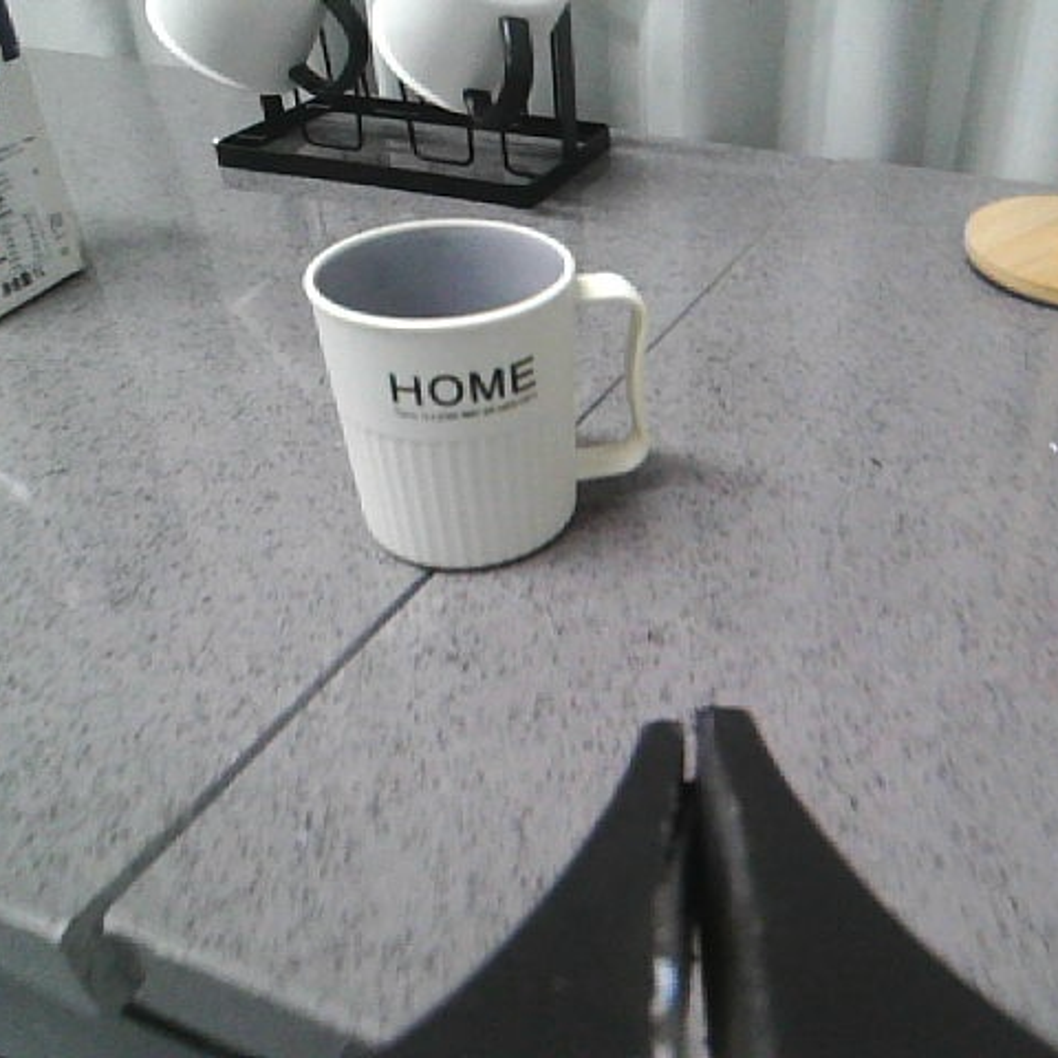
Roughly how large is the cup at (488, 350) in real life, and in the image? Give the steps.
Physical span ≈ 11.6 cm
Endpoints: (455, 222), (539, 548)
Span in the image = sqrt((539 - 455)^2 + (548 - 222)^2) = 337 px
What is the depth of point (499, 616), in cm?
35.6
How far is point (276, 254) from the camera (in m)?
0.598
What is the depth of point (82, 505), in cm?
40.6
